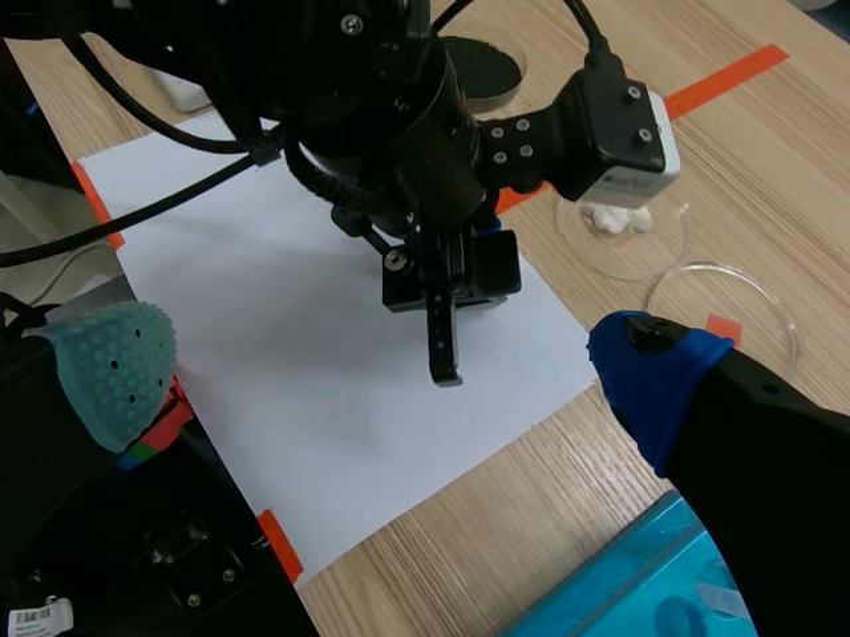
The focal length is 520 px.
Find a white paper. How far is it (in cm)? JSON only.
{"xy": [328, 424], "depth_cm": 27.3}
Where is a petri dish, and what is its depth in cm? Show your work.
Pixel: (697, 291)
Endpoints: (663, 276), (799, 341)
Apparent size = √((799 − 663)² + (341 − 276)²) = 151 px
True size ≈ 9.1 cm
Depth = focal length × true size / apparent size = 520 × 9.1 / 151 = 31.3 cm
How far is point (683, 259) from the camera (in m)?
0.339
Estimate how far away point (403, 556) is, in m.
0.250
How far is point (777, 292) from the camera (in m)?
0.334
